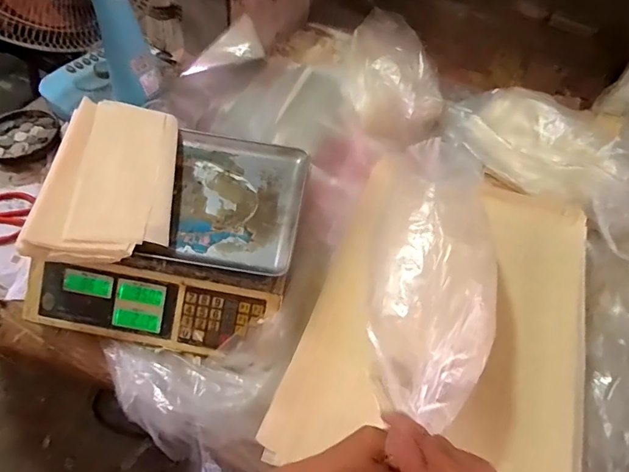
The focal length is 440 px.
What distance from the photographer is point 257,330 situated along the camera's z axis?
0.565 metres

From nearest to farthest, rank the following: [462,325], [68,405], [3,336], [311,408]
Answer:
1. [462,325]
2. [311,408]
3. [3,336]
4. [68,405]

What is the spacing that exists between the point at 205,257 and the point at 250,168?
16.3 centimetres

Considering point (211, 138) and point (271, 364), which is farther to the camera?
point (211, 138)

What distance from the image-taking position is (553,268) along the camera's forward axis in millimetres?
624

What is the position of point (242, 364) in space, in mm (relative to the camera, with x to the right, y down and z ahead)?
(-92, 164, 558)

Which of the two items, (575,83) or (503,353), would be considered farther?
(575,83)

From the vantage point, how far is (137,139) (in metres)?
0.613

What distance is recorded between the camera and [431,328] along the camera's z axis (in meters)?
0.436

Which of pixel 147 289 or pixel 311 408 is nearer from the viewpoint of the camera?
pixel 311 408

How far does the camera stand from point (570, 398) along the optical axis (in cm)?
51.1

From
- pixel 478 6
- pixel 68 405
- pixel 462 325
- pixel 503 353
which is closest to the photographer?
pixel 462 325

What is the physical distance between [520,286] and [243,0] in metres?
0.717

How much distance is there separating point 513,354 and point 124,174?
55.2 centimetres

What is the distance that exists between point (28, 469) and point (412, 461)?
3.048 ft

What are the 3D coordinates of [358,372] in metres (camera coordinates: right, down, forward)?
(0.053, 0.165, 0.528)

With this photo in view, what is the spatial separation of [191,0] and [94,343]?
690mm

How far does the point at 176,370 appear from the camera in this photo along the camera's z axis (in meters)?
0.540

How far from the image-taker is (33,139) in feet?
2.618

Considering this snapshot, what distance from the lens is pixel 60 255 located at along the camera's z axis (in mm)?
506

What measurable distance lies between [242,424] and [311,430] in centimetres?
8.8

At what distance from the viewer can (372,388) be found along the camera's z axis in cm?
51.7

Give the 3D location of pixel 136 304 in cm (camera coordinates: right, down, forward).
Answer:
(-23.3, 9.0, 57.1)
